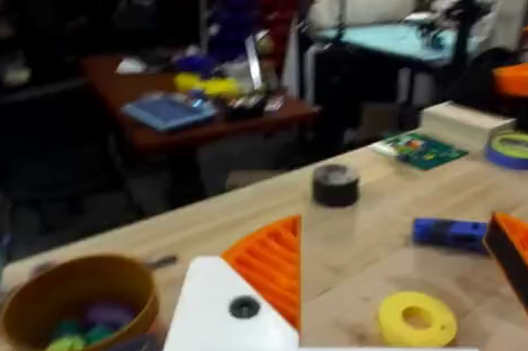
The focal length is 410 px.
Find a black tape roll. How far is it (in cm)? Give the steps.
Position in the image: (335, 185)
Edges: (313, 186), (357, 186)
Size in the image = 357 - 313 = 44 px
Real size ≈ 7.9 cm
Depth = focal length × real size / size in the image = 410 × 7.9 / 44 = 73.6 cm
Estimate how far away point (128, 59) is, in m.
2.27
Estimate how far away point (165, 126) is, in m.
1.32
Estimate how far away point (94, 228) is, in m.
2.25
